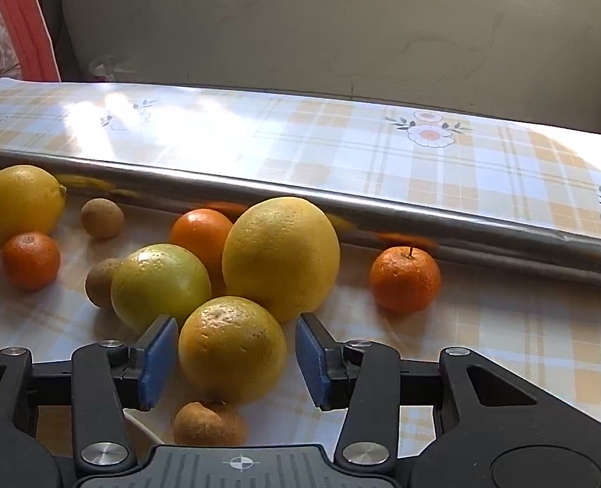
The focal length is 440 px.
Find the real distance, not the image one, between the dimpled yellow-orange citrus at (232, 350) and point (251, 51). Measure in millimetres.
approximately 1370 millimetres
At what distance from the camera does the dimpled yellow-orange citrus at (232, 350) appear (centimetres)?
approximately 16.9 centimetres
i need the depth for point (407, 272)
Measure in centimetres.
approximately 21.0 centimetres
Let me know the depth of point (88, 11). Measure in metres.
approximately 1.359 metres
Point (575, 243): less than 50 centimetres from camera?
yes
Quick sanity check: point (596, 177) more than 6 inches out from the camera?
yes
